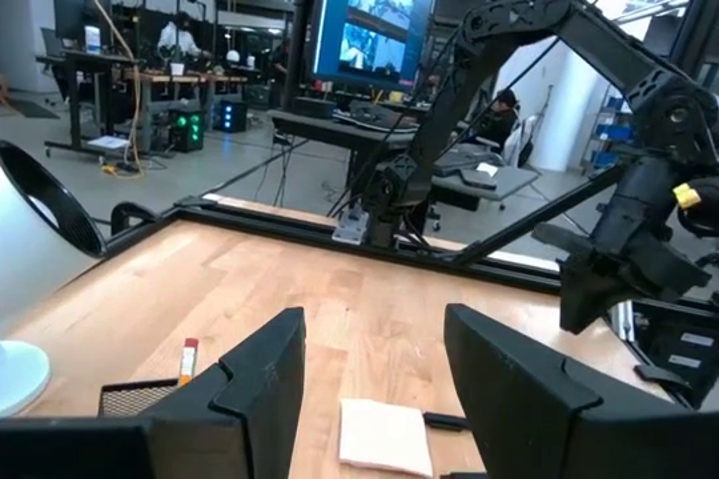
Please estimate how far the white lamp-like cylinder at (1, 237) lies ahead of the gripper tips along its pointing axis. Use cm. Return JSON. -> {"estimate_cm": 16.1}
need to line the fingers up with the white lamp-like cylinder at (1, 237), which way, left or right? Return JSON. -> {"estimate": "left"}
